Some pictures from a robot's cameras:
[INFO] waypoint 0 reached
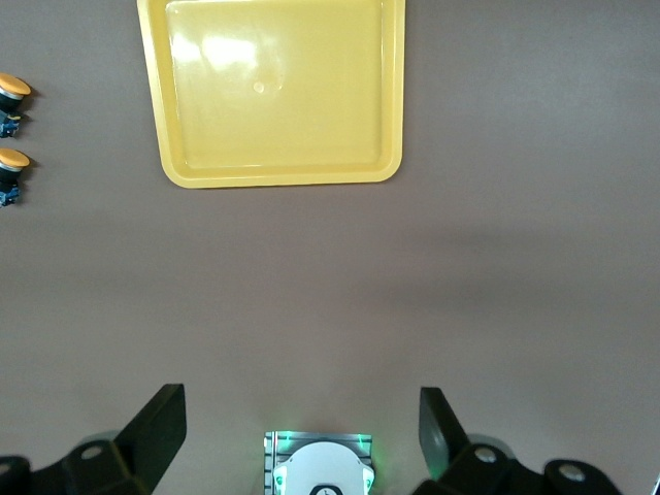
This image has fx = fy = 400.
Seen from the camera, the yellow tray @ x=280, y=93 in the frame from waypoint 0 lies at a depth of 0.550 metres.
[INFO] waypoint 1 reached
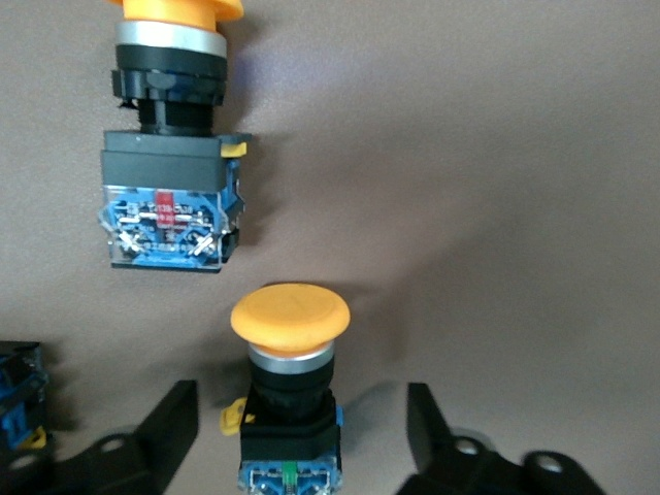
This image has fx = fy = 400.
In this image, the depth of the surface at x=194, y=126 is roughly 0.114 metres.
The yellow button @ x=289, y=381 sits 0.125 metres from the camera.
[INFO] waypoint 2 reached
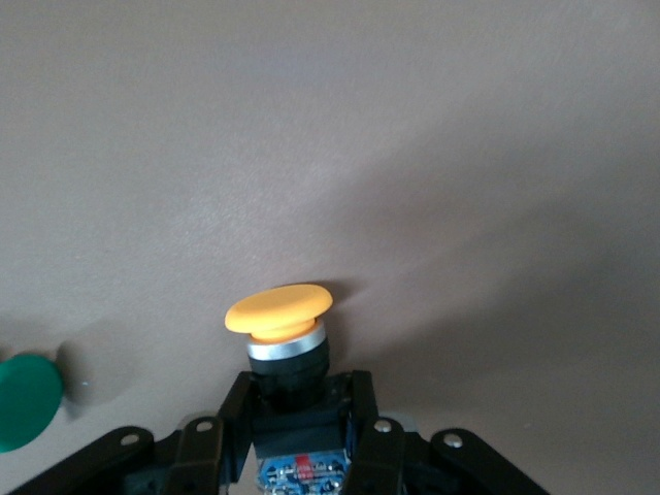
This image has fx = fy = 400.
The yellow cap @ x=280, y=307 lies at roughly 0.141 metres from the camera.
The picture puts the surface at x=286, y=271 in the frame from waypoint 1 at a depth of 0.147 metres.
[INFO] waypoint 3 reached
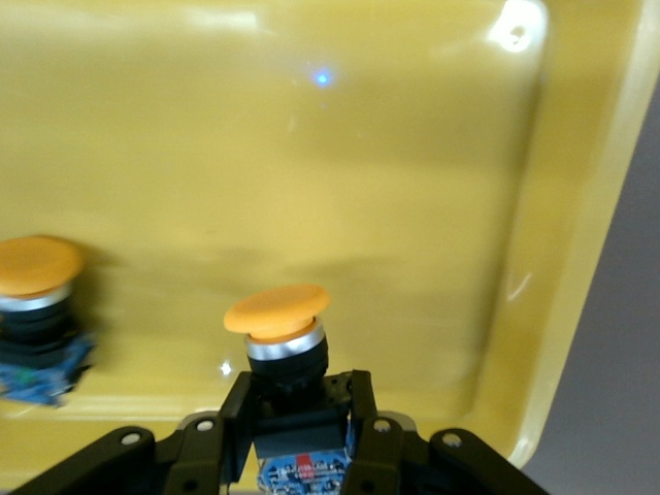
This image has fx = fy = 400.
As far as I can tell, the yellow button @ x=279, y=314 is 0.141 metres from the camera.
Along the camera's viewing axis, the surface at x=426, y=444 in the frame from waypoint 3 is 0.114 metres out.
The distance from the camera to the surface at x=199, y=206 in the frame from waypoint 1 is 0.115 metres.
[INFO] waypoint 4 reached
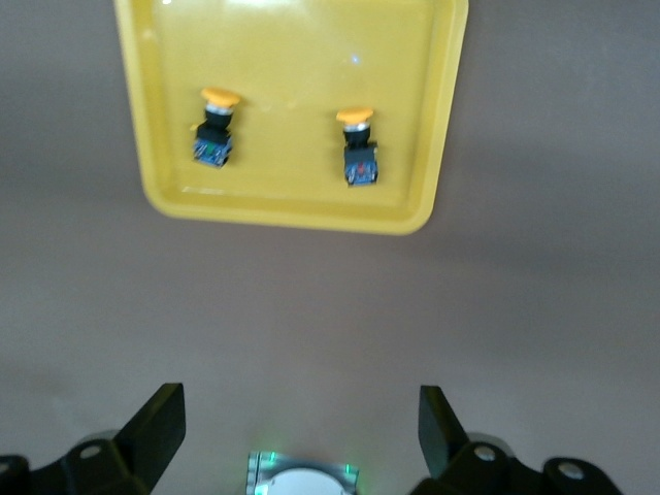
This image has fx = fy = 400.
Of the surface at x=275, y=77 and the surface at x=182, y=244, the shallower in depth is the surface at x=275, y=77.
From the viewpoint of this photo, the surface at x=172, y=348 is 0.600 metres away.
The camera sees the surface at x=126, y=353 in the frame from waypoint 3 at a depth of 0.217 metres.
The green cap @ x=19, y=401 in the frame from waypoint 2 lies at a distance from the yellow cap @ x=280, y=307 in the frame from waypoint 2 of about 0.105 metres.
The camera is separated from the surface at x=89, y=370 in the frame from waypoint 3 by 0.222 metres.
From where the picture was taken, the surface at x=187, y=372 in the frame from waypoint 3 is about 0.223 metres away.
